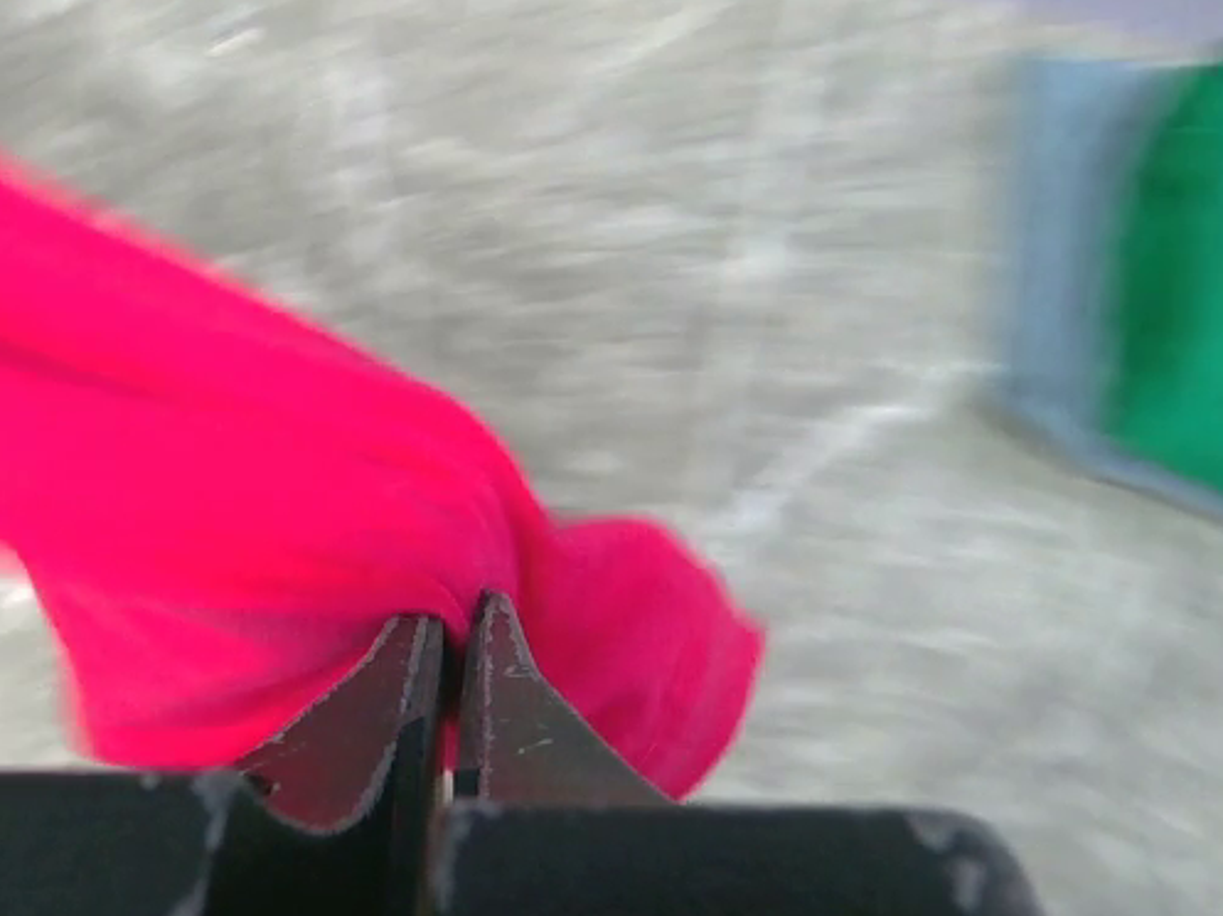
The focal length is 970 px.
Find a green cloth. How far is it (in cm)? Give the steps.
Pixel: (1202, 397)
Endpoints: (1200, 70), (1200, 481)
Size in pixels = 481 - 70 = 411 px
True size: about 18.9 cm
Depth = focal length * true size / size in pixels = 970 * 18.9 / 411 = 44.6 cm
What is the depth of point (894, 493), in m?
0.449
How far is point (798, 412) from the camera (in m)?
0.438
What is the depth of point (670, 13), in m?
0.438
